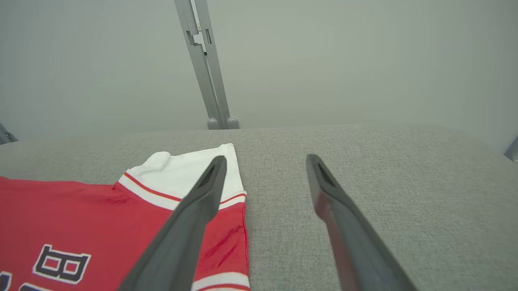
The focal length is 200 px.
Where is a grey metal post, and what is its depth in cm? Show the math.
Position in the image: (202, 65)
Edges: (193, 67), (218, 61)
Size in pixels = √((218 - 193)² + (67 - 61)²) = 26 px
Physical size ≈ 7.6 cm
Distance = focal length × physical size / size in pixels = 200 × 7.6 / 26 = 58.5 cm
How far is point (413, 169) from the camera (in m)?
0.237
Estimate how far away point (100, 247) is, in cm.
18.5
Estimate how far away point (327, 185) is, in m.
0.086
